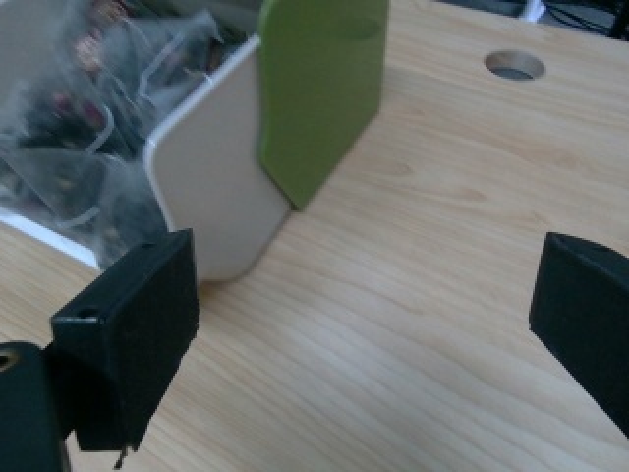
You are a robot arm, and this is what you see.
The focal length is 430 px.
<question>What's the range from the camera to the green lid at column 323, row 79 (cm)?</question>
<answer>22.3</answer>
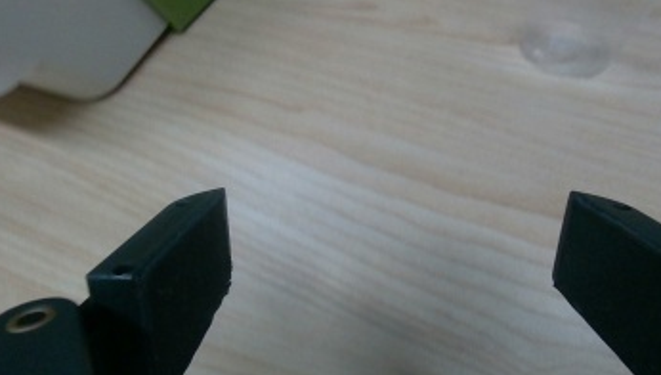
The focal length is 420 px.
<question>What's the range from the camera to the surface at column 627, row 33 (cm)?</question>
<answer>19.1</answer>
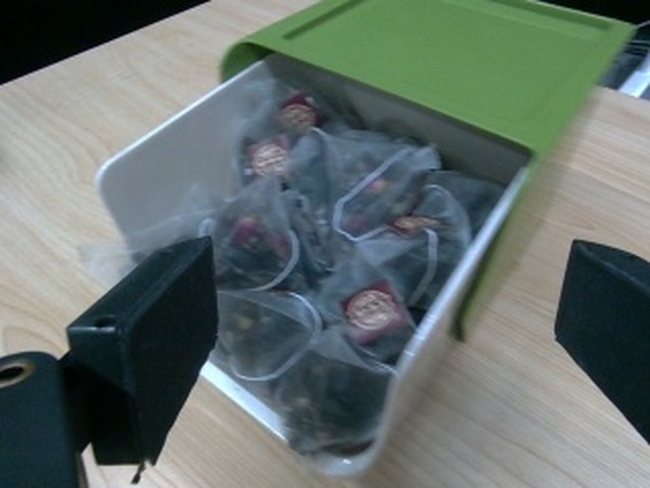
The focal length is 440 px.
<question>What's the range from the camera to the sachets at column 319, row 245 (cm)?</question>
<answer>18.8</answer>
